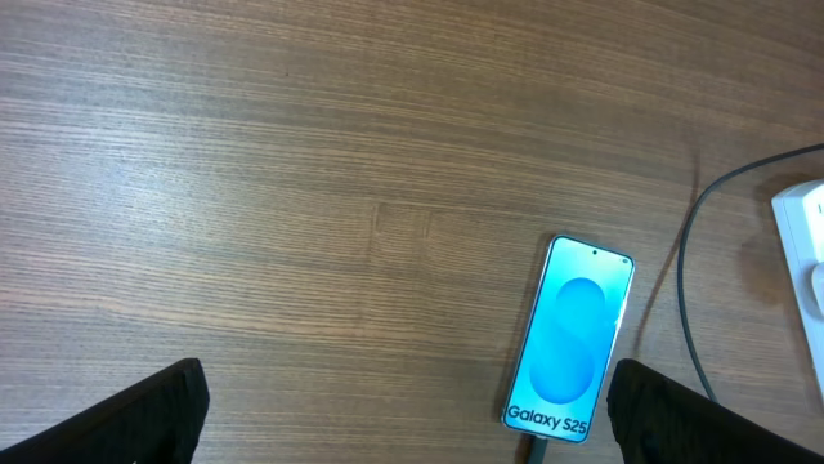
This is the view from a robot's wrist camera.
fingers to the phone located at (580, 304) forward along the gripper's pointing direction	18.4 centimeters
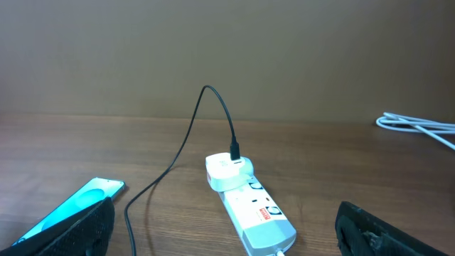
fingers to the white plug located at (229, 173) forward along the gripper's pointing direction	21.0 centimeters
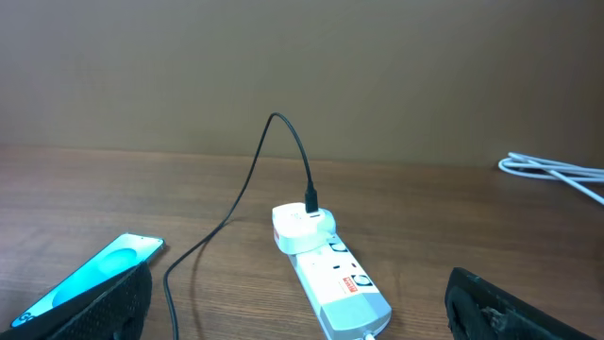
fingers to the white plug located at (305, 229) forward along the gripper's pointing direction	21.0 centimeters
